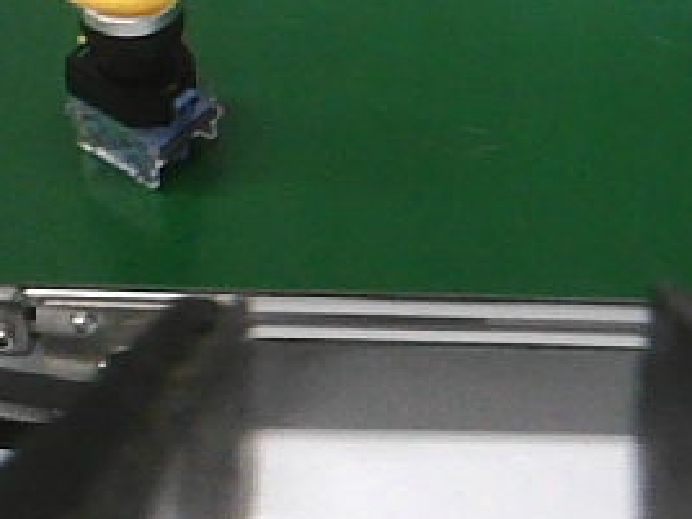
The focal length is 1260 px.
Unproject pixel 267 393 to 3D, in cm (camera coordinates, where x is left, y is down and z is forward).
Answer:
(2.5, 4.3, 42.5)

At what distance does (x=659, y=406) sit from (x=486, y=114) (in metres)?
0.301

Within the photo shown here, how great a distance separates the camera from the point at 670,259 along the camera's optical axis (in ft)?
1.233

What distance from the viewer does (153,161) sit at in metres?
0.376

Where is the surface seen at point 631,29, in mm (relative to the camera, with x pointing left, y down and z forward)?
(-101, -81, 436)

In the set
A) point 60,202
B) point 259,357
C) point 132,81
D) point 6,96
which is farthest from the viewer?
point 259,357

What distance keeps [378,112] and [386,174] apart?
0.026 meters

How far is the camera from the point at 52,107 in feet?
1.329

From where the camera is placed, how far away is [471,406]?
42.5cm

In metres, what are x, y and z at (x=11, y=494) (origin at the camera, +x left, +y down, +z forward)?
(0.021, 0.015, 0.086)

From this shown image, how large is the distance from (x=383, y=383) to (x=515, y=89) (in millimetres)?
107

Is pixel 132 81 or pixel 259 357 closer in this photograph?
pixel 132 81

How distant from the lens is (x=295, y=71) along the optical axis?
0.419 m

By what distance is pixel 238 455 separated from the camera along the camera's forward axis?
4.59 inches

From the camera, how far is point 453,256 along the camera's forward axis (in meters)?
0.374

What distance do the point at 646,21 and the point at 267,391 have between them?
0.183 meters

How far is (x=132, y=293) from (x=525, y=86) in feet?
0.480

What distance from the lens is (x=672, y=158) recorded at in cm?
40.0

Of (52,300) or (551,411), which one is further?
(551,411)

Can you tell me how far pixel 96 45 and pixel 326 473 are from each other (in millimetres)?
151

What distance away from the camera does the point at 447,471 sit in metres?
0.410

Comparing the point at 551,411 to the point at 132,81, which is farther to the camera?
the point at 551,411

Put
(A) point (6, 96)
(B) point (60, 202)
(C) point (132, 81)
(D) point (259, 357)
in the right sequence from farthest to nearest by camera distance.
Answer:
(D) point (259, 357) > (A) point (6, 96) > (B) point (60, 202) > (C) point (132, 81)
